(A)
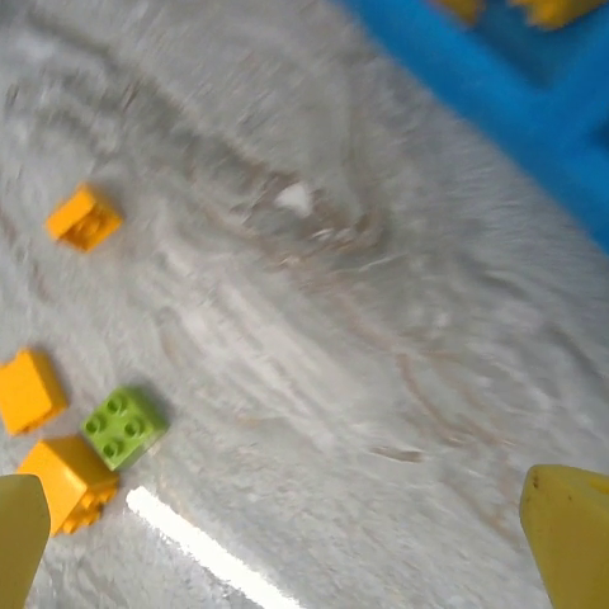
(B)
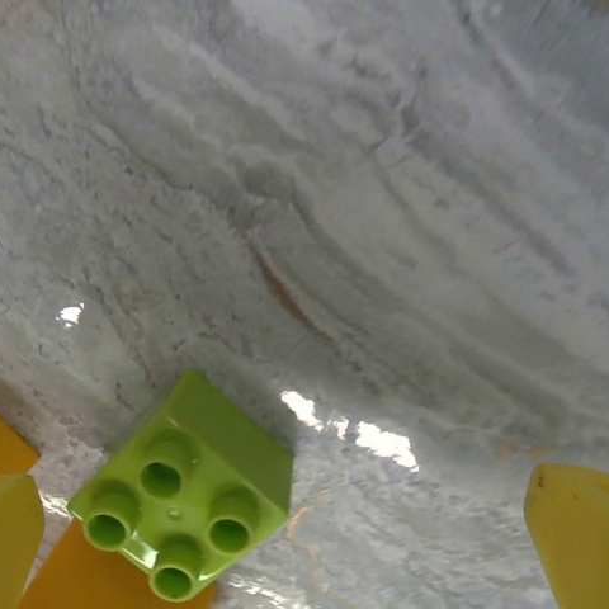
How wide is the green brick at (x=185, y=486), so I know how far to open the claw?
Roughly 3.6 cm.
